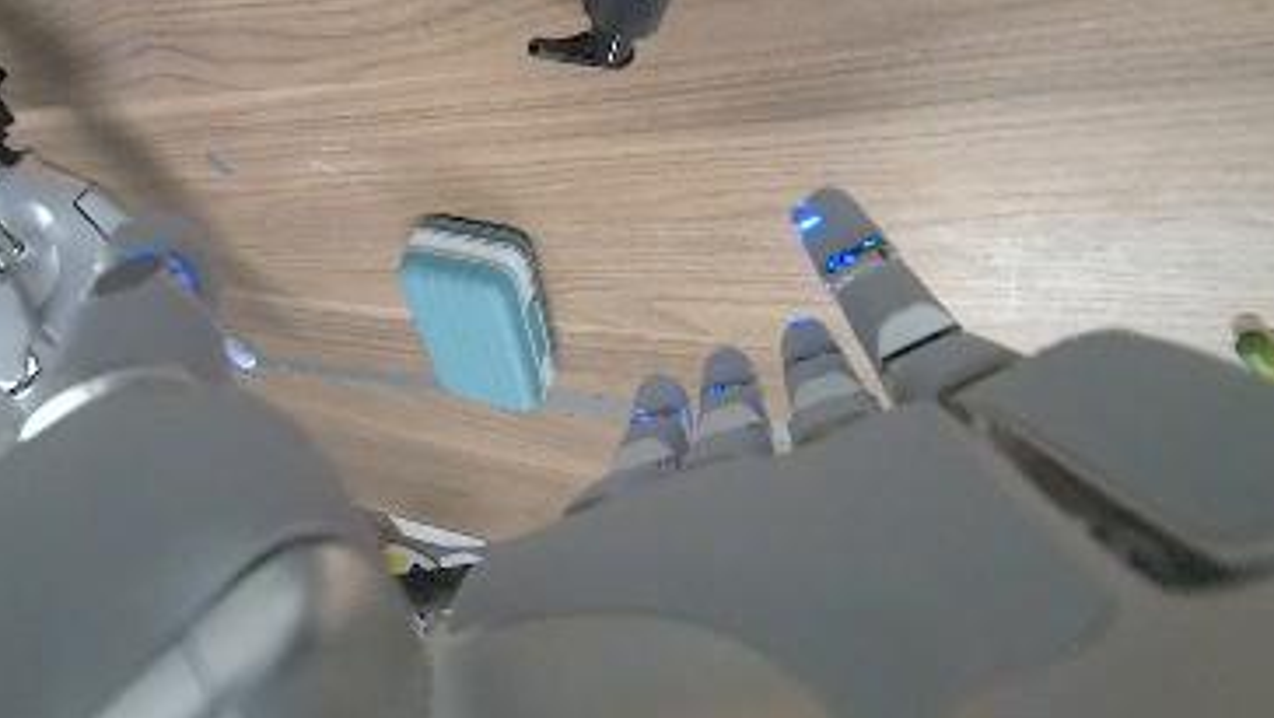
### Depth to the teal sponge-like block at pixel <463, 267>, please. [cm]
43.6 centimeters.

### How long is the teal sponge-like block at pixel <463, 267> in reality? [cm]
12.0 centimeters.

